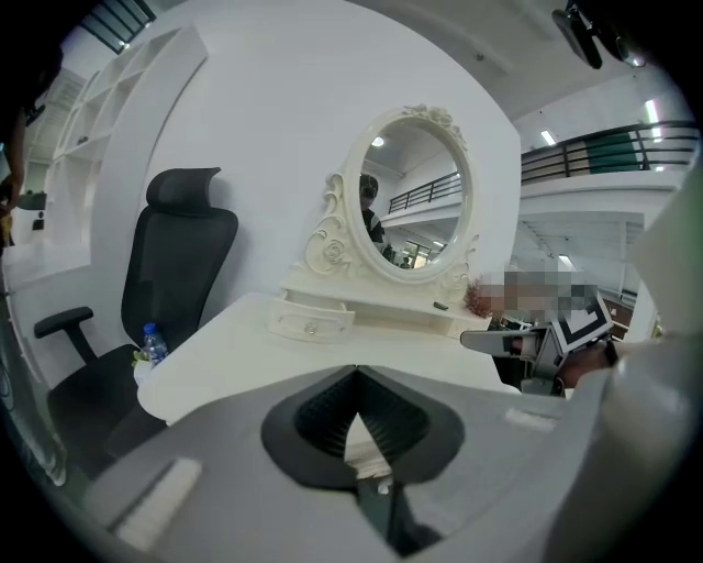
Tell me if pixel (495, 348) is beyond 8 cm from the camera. yes
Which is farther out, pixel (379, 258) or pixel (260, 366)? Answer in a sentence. Between pixel (260, 366) and pixel (379, 258), the one that lies farther from the camera is pixel (379, 258).
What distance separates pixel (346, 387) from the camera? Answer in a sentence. Pixel (346, 387) is at a depth of 9 cm.
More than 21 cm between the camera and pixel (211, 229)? yes
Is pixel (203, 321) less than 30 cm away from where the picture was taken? no
